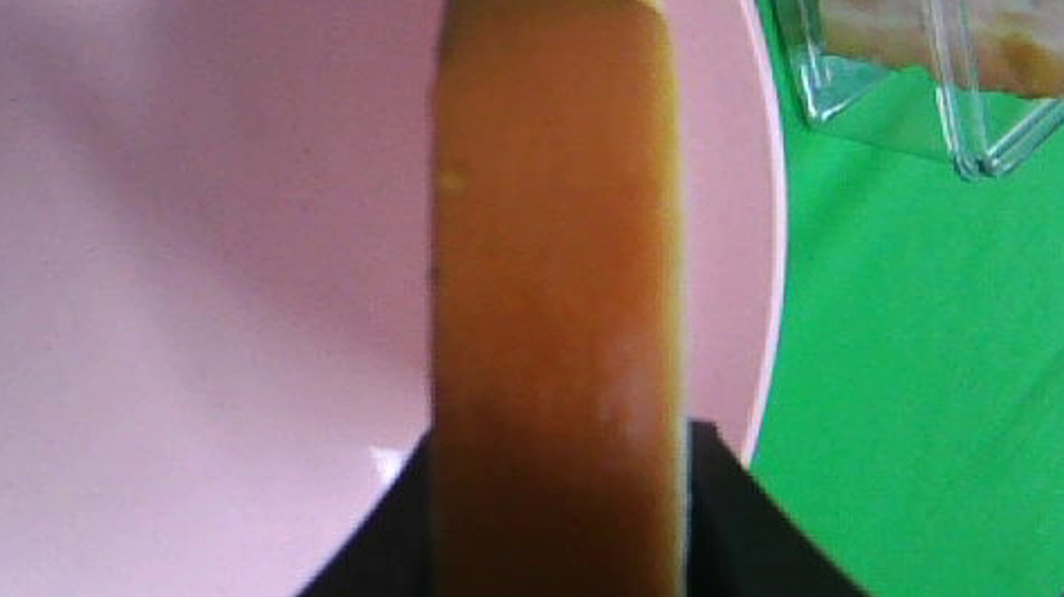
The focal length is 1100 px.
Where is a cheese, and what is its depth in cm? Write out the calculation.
Location: (557, 418)
Opposite edges: (432, 354), (681, 354)
Size in the image = 681 - 432 = 249 px
Physical size: about 1.7 cm
Depth = focal length * physical size / size in the image = 1100 * 1.7 / 249 = 7.5 cm
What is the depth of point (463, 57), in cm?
7.4
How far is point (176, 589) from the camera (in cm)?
17.8
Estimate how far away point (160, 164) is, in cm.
16.7
